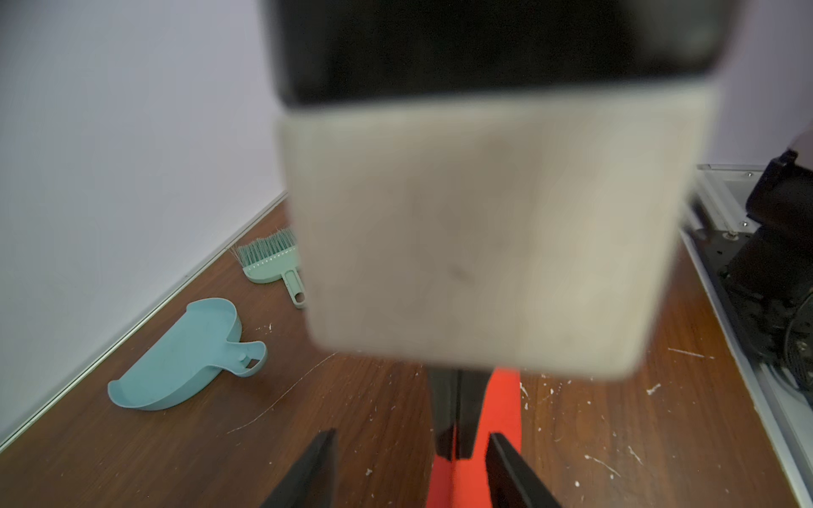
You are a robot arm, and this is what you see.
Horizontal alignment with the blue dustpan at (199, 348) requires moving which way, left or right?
Left

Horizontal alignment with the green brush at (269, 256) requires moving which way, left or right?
Left

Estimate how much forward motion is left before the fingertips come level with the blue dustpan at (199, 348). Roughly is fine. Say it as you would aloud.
Twenty-one centimetres

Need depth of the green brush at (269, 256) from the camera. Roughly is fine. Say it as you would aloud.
Forty-five centimetres

